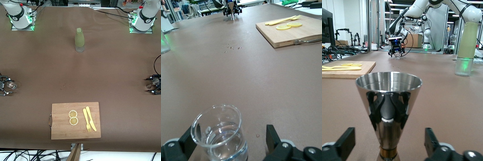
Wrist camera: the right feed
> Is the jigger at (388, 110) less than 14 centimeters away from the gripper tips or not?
Yes.
